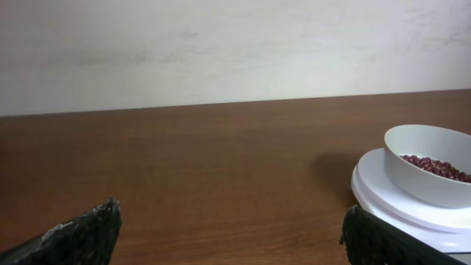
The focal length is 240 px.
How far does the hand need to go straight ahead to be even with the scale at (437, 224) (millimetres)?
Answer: 111 mm from the fingertips.
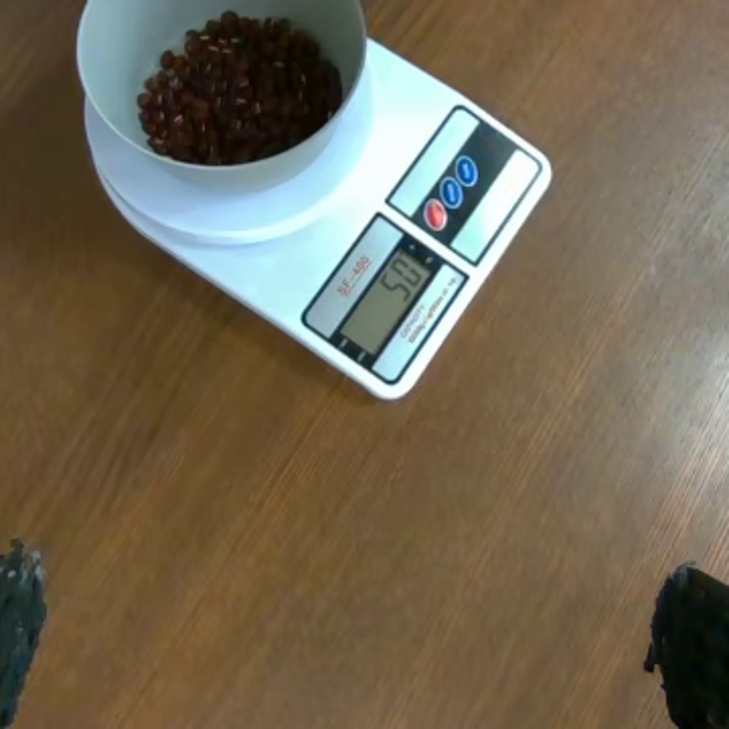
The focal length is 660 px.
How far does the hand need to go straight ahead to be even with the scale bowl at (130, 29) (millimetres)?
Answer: 261 mm from the fingertips.
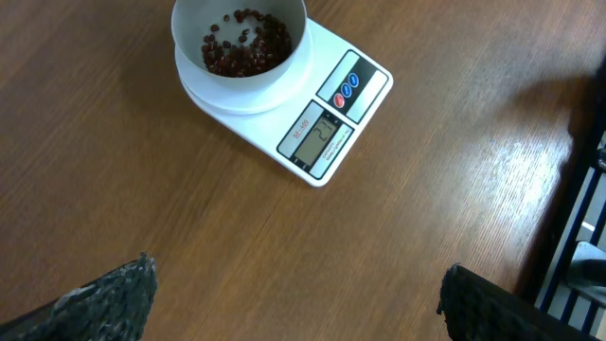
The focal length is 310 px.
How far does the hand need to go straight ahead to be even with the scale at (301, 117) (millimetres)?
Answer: 240 mm from the fingertips.
